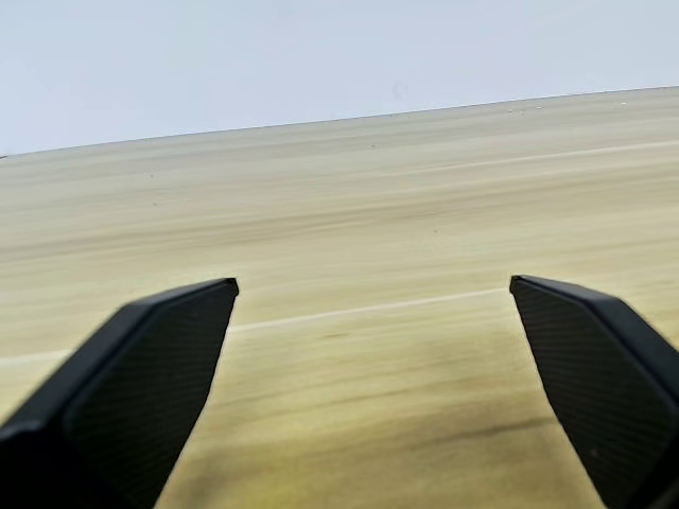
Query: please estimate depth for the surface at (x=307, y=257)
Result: 18.4 cm.
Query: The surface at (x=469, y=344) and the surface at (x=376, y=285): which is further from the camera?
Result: The surface at (x=376, y=285).
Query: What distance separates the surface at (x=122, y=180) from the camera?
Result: 33.8 cm.
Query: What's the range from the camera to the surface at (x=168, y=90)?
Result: 44.7 cm.
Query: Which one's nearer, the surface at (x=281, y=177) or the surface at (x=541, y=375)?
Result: The surface at (x=541, y=375).
